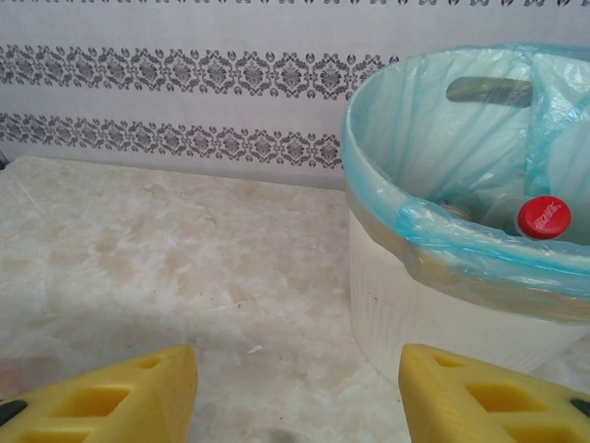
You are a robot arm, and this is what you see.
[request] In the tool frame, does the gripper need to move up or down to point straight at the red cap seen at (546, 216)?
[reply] Go down.
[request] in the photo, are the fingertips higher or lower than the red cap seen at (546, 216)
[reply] The fingertips are lower in the photo.
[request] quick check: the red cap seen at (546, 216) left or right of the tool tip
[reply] Right, that's it.
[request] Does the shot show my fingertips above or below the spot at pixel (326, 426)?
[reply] In the shot, the fingertips are above the spot at pixel (326, 426).
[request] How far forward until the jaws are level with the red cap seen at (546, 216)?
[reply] Something like 6.1in.
